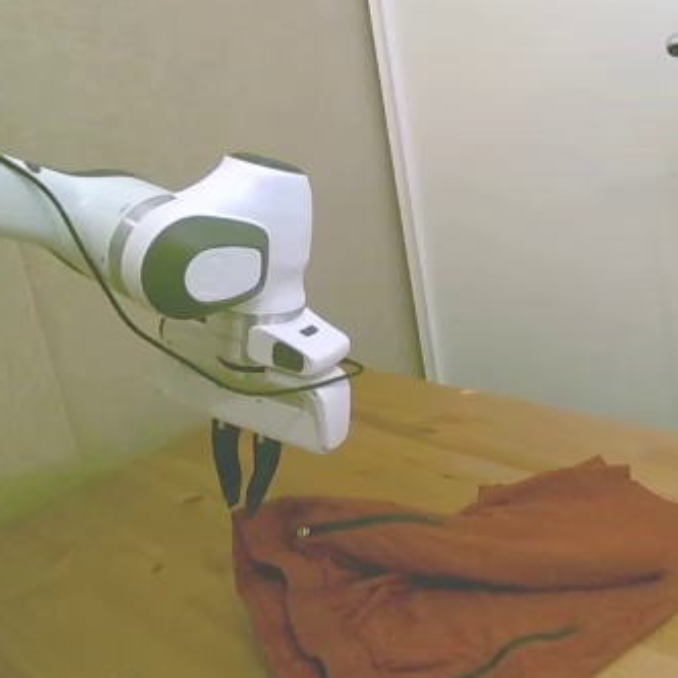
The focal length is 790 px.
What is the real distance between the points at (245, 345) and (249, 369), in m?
0.032
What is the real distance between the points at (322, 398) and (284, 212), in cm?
16.5
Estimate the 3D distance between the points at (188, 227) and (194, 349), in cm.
18.7
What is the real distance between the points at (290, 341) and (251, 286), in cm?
6.8
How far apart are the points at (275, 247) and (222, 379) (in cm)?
15.5
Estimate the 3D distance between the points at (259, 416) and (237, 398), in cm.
2.8
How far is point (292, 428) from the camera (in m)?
0.725
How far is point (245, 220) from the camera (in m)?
0.644
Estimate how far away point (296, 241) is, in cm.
68.9
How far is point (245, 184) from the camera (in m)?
0.653
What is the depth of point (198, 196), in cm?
63.3
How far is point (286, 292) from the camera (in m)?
0.701
